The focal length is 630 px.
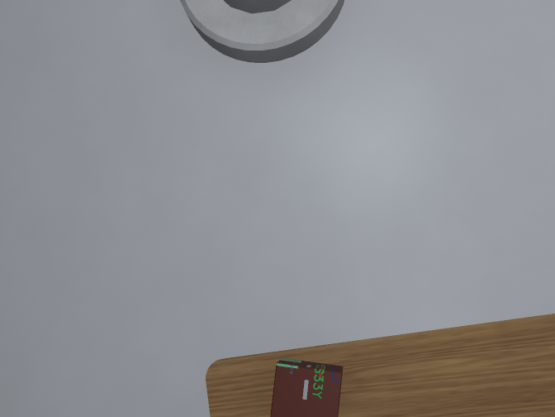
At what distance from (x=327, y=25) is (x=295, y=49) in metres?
0.032

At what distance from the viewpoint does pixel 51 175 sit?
53.9cm

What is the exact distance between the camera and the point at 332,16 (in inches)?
20.09

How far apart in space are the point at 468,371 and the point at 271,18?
310mm

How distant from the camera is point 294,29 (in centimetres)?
49.6

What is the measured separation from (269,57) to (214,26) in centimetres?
5.1

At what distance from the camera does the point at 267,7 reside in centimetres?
49.2

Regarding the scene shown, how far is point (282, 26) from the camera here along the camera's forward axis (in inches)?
19.56

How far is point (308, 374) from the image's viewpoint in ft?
1.486

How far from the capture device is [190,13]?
1.669 ft

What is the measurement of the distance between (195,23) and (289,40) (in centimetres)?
7.8

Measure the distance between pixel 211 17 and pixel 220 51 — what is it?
0.107 ft

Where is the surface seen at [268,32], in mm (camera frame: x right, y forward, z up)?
(-8, 498, 138)

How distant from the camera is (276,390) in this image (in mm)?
454

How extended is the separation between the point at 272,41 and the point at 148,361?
27.3cm

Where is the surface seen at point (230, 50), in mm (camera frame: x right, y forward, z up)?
(-39, 514, 128)

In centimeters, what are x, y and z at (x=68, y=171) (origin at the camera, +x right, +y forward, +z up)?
(-17.9, 53.8, 3.1)

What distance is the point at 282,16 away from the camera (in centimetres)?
49.8
